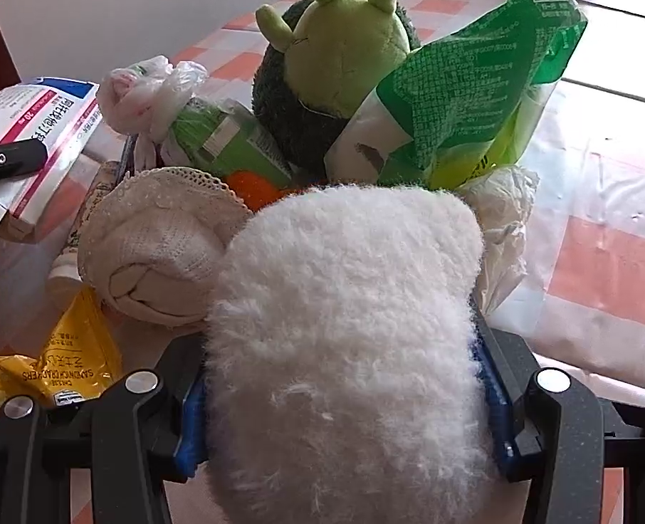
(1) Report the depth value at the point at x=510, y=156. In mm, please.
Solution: Approximately 209 mm.
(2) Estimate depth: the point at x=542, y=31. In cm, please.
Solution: 13.7 cm from the camera.
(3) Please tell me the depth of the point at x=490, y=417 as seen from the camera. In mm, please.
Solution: I'd say 79 mm.
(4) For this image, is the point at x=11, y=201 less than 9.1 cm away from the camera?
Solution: No.
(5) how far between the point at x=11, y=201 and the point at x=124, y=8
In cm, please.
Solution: Just about 49.5 cm.
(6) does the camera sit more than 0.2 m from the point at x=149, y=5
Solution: Yes.
